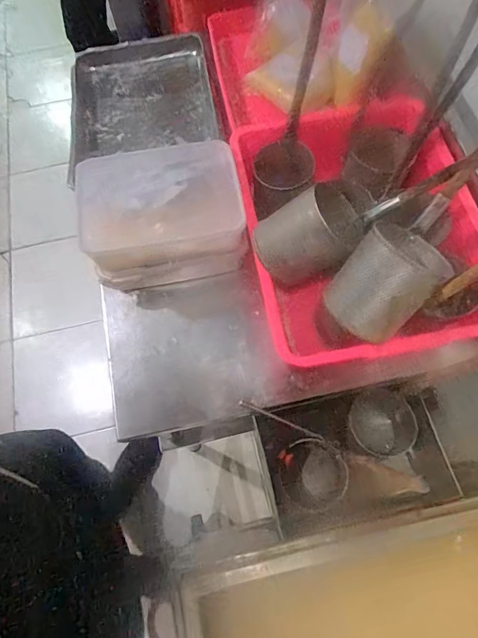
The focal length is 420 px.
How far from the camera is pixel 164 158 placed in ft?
2.000

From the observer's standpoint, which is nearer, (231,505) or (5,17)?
(231,505)

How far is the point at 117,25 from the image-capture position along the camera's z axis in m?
1.846

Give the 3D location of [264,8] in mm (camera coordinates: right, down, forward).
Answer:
(55, -670, 860)

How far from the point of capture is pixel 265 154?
2.158 ft

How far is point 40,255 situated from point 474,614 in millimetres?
1729

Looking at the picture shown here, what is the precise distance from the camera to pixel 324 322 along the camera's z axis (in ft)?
2.166

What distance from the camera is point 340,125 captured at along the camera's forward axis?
25.90 inches

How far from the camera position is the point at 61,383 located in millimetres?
1663

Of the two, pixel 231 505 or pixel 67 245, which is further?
pixel 67 245

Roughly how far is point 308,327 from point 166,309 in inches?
9.24

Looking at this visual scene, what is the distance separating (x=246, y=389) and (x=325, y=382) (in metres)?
0.121

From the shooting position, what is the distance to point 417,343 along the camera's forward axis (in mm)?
541

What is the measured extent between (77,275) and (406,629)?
1516 millimetres

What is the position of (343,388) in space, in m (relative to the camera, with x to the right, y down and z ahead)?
(0.156, 0.104, 0.647)

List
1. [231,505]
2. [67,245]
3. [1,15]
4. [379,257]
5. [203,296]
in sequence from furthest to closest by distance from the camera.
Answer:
1. [1,15]
2. [67,245]
3. [231,505]
4. [203,296]
5. [379,257]

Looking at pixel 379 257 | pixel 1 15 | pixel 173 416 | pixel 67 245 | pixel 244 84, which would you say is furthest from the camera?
pixel 1 15

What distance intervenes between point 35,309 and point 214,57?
49.46 inches

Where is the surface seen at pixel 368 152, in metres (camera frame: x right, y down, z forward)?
(0.207, -0.267, 0.662)

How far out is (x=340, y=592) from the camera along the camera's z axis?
28.08 inches

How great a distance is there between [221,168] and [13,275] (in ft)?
4.657

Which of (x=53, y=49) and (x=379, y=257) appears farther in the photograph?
(x=53, y=49)

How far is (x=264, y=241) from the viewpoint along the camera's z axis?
1.879ft
